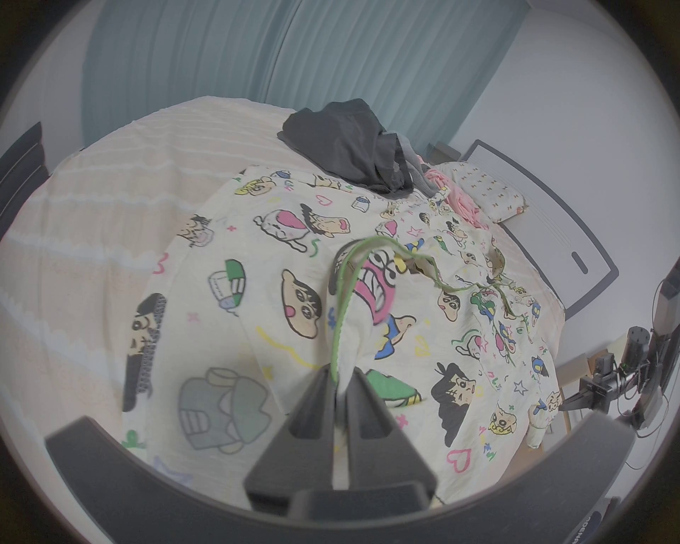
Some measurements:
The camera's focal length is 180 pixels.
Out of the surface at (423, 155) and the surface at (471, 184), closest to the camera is the surface at (471, 184).
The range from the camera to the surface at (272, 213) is 6.7 inches.
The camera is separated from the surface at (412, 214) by 10.9 inches.
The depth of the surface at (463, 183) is 41.1 inches.
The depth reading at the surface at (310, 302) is 4.9 inches.
